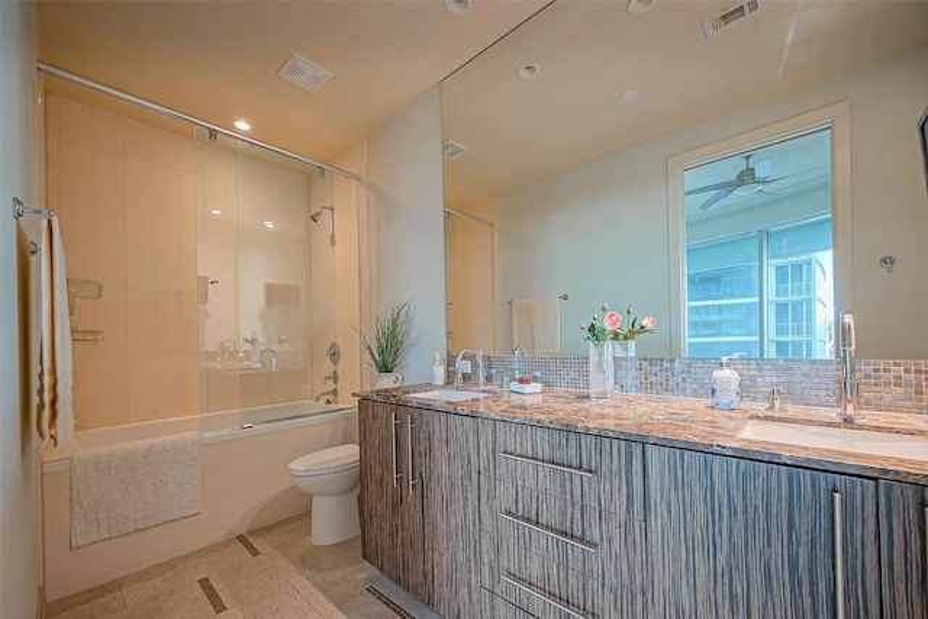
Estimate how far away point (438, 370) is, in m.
2.277
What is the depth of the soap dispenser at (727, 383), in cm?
134.9
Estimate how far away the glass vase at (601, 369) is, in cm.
165.5
